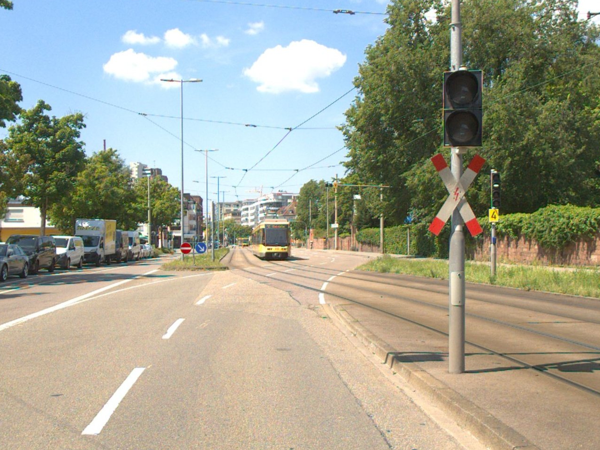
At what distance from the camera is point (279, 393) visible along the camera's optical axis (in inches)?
294

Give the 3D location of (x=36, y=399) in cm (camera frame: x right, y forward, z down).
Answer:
(-254, 719, 160)

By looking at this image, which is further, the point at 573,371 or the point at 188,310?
the point at 188,310

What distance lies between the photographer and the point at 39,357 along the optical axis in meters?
9.72

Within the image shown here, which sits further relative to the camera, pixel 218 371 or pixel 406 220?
pixel 406 220

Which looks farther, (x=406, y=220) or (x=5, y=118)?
(x=406, y=220)

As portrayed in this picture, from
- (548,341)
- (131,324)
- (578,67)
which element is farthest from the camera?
(578,67)

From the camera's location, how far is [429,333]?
11387 mm

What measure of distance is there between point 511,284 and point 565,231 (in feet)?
39.8

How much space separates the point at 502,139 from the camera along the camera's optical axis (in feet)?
157

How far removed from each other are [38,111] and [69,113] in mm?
2050

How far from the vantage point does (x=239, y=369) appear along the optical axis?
28.6 feet

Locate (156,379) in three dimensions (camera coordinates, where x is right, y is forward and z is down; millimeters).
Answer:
(-1583, 8281, 1623)

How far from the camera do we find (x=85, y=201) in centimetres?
5800

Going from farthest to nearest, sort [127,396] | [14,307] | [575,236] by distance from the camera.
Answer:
[575,236], [14,307], [127,396]

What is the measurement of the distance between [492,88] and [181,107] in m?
19.5

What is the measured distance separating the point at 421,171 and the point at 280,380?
132ft

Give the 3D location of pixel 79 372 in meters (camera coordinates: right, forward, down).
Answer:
(-2.52, 8.53, 1.61)

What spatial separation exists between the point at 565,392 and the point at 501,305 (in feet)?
31.6

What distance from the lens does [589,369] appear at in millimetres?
8189

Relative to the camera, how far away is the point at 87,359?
31.1ft

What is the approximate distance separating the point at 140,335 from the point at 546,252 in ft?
92.7

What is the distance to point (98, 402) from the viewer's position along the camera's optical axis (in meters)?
6.99
